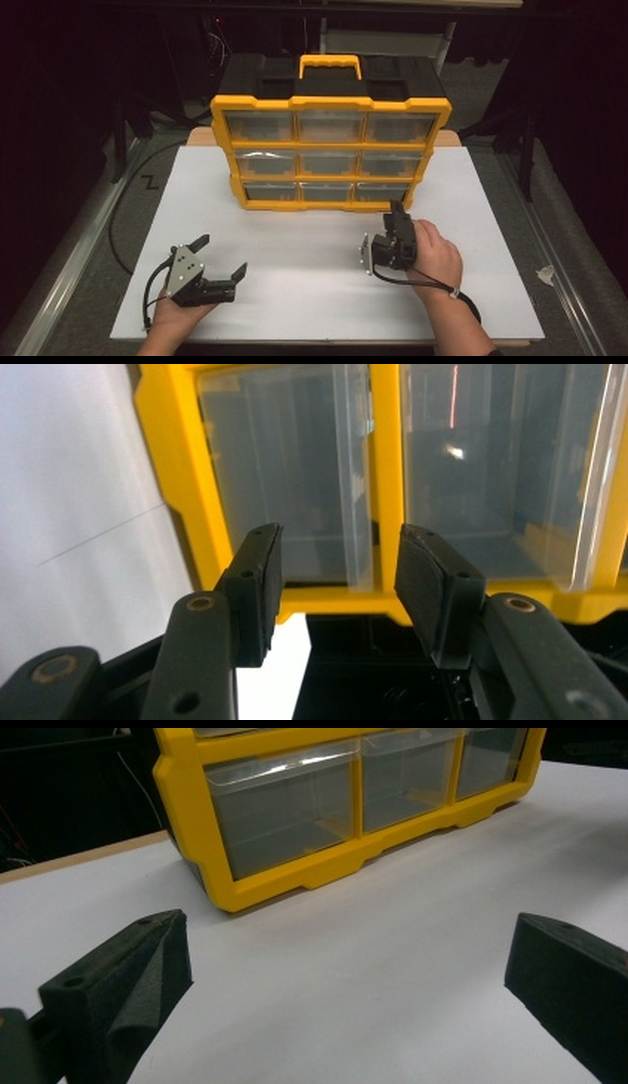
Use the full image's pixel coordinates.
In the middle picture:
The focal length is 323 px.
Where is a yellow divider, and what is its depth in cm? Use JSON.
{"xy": [387, 476], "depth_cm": 14.8}
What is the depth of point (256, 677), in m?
0.275
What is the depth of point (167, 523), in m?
0.170
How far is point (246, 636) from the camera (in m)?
0.076
